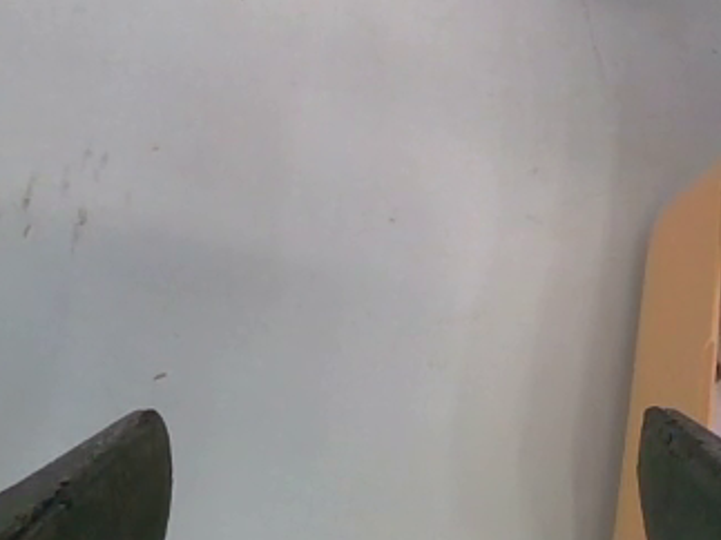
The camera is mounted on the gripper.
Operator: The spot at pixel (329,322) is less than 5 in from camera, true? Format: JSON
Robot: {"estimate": false}
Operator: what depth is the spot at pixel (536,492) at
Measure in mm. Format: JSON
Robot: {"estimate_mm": 250}
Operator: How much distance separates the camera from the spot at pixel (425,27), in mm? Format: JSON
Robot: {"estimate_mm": 302}
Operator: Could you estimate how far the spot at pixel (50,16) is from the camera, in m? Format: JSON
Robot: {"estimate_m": 0.259}
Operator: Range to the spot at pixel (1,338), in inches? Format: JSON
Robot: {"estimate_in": 8.7}
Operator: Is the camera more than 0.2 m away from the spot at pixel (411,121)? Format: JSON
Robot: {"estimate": true}
